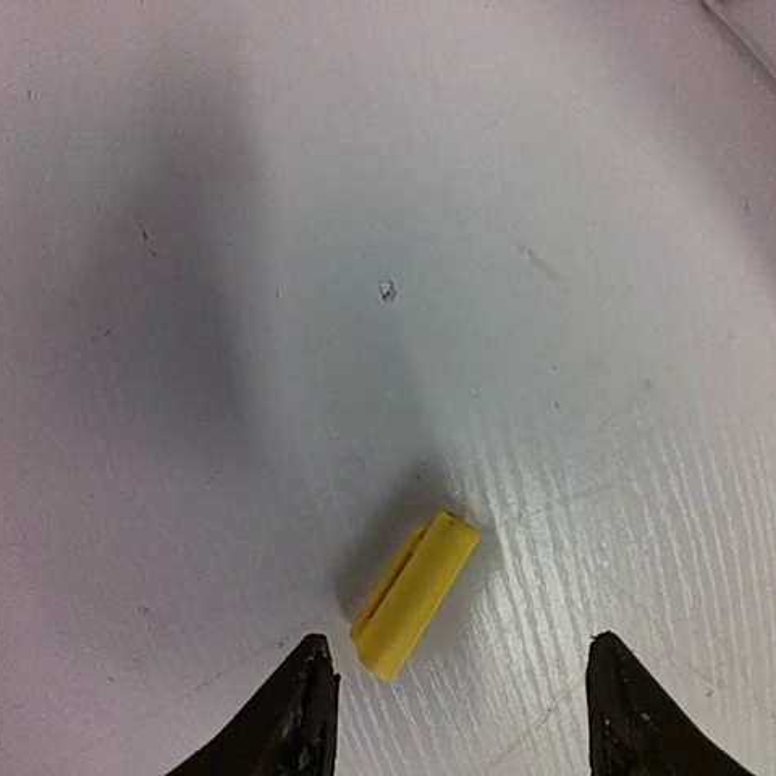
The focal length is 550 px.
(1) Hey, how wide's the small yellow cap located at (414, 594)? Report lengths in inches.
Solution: 0.6 in
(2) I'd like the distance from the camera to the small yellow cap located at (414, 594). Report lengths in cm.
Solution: It's roughly 11.9 cm from the lens.
